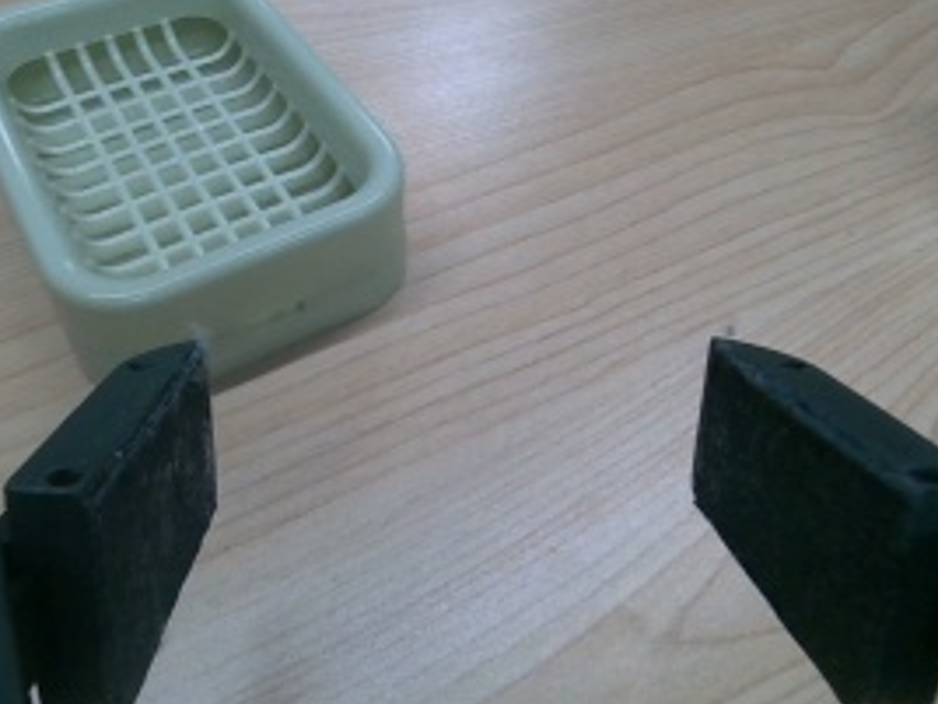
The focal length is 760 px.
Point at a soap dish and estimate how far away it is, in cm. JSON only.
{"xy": [201, 166], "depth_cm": 20.1}
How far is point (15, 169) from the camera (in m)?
0.171
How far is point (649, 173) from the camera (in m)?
0.224
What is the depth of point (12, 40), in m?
0.209
